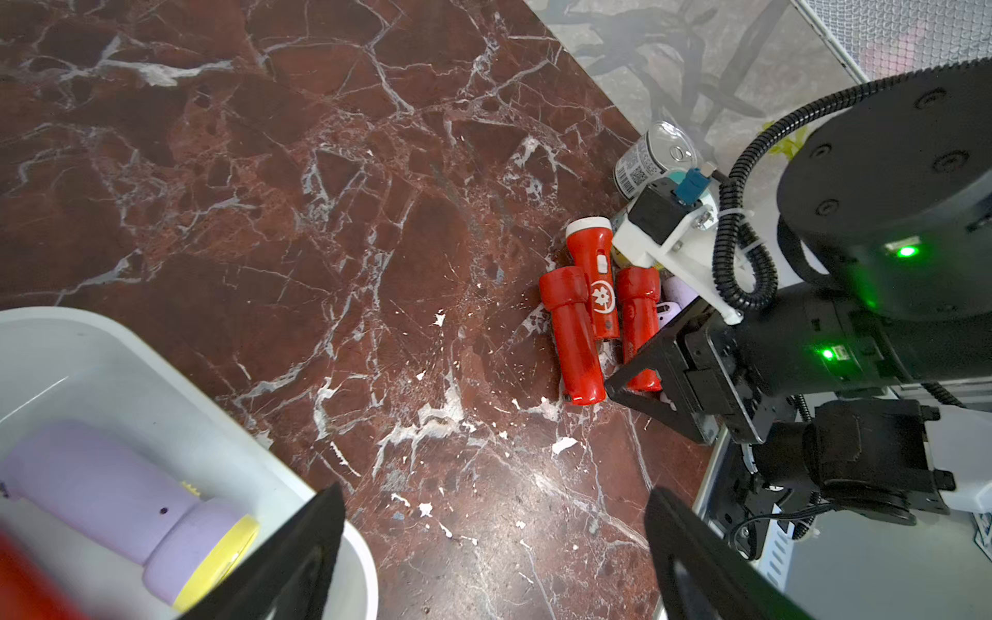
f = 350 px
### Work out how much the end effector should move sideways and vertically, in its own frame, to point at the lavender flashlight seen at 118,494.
Left: 19.8 centimetres, down: 7.7 centimetres

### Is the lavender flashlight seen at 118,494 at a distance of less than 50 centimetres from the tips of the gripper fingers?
Yep

